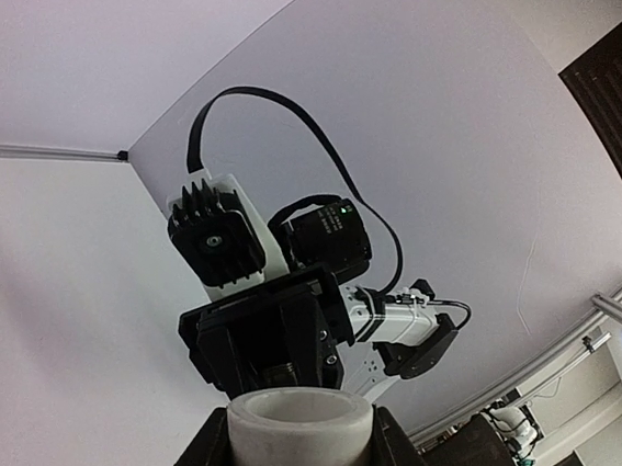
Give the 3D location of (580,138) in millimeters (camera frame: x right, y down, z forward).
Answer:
(627, -217, 693)

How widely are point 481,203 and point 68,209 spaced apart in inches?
32.98

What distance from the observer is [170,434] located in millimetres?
481

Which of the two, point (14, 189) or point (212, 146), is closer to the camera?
point (14, 189)

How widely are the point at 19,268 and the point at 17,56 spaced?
0.32 m

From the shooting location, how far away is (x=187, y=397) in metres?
0.57

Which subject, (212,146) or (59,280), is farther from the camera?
(212,146)

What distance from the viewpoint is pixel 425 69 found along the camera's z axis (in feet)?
2.47

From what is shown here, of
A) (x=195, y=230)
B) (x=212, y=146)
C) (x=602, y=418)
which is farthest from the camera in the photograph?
(x=602, y=418)

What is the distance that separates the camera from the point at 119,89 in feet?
2.19

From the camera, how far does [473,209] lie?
0.77 m

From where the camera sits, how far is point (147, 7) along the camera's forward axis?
531mm

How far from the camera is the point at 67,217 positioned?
572mm

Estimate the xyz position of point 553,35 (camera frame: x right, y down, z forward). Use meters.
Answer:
(0.932, -0.753, 1.086)

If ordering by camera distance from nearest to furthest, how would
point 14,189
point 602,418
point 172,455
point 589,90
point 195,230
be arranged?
point 195,230, point 172,455, point 14,189, point 589,90, point 602,418

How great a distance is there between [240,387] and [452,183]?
71.5 centimetres

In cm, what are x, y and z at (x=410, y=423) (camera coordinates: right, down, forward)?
(25.6, 48.6, 84.7)

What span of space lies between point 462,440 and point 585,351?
1692 millimetres

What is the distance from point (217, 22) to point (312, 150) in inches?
14.14

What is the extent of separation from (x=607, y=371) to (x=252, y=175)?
463.0 cm

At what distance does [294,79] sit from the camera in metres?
0.81

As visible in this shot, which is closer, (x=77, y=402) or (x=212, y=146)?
(x=77, y=402)

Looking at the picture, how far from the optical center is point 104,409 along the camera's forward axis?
1.357 ft
